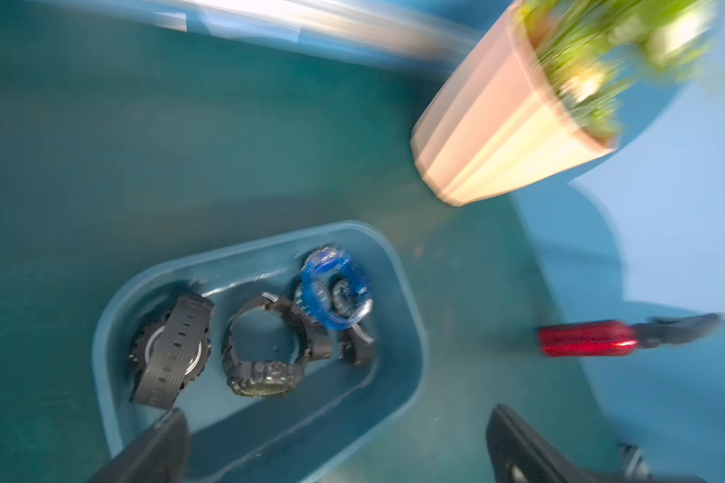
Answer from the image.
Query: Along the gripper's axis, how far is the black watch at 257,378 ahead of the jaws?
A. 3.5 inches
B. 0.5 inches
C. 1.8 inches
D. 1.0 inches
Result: A
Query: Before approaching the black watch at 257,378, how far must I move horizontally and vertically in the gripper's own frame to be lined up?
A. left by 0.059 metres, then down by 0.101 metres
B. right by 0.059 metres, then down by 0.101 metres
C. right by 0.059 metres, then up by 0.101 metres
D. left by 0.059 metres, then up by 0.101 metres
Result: A
